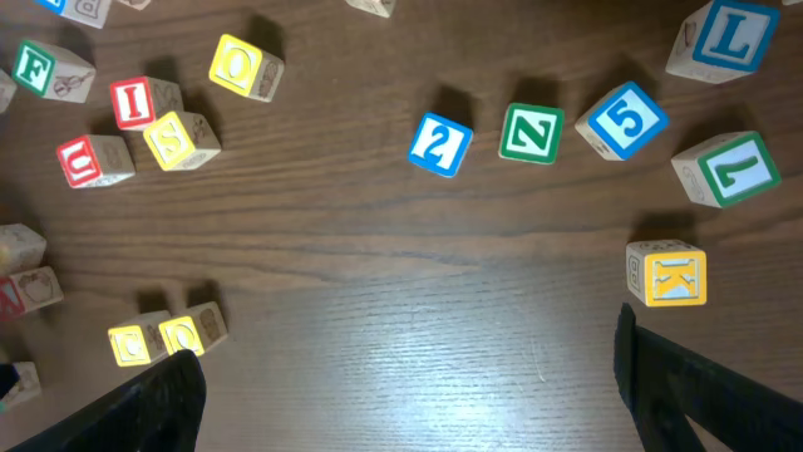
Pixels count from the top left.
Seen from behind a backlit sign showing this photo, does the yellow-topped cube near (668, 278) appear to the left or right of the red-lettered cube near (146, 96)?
left

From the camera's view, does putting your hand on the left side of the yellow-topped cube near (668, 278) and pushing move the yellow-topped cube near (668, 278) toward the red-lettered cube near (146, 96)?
no

